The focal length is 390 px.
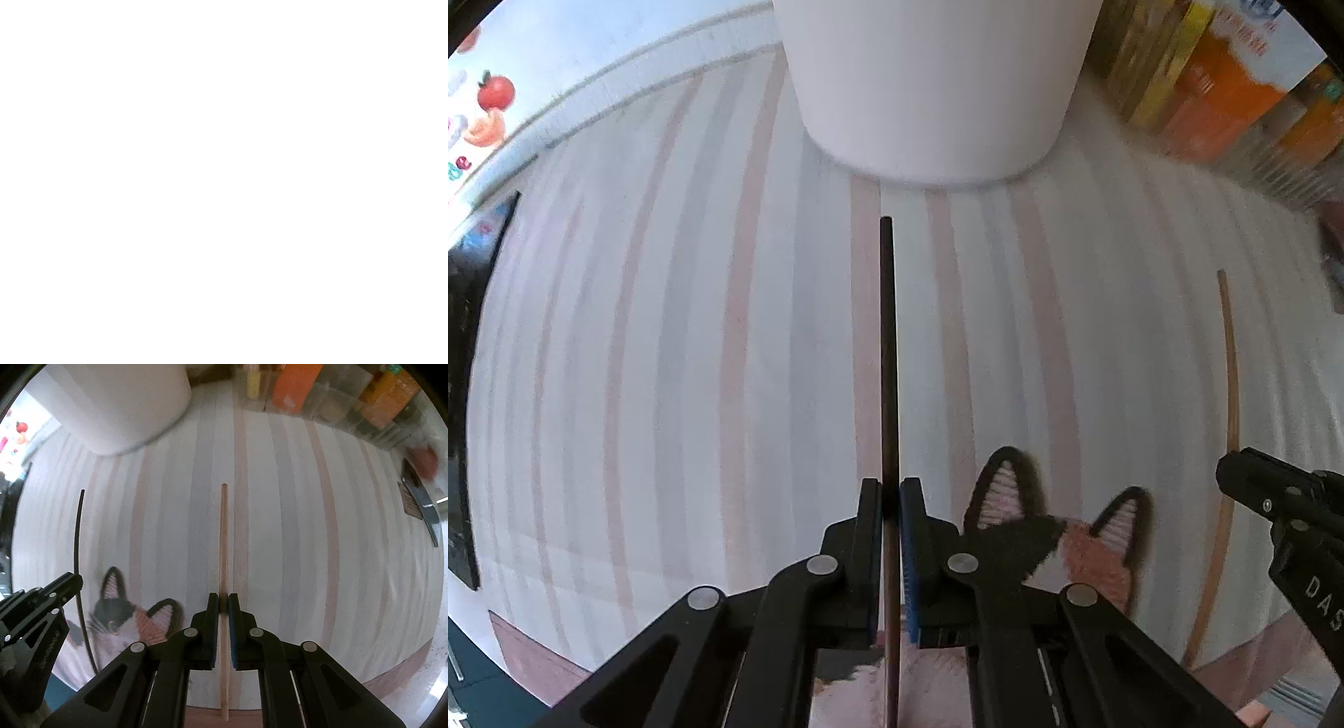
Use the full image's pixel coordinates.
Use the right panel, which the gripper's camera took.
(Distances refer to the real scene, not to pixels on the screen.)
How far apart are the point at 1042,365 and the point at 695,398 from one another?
15.5 cm

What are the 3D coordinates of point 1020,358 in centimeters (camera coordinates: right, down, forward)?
(5.3, -0.3, 15.6)

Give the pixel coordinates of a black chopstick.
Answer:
(888,352)

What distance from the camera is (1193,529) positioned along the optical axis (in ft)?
0.434

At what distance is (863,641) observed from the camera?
5.7cm

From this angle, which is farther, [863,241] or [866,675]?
[863,241]

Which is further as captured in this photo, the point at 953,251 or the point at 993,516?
the point at 953,251

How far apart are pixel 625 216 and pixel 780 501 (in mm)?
204

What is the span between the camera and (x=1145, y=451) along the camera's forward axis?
14.4 cm

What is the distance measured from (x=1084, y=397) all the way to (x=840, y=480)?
0.361 feet

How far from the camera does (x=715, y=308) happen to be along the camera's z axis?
167 mm

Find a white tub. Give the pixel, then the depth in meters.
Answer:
(935,72), 0.109 meters

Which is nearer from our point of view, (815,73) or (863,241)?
(815,73)

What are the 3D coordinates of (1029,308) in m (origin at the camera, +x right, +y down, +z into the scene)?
(0.059, -0.025, 0.161)

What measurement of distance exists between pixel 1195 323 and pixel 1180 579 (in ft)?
0.435

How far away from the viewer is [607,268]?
0.179m

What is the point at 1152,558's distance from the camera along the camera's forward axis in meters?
0.131

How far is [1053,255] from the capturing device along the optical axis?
0.166 m

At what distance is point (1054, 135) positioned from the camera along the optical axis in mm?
172
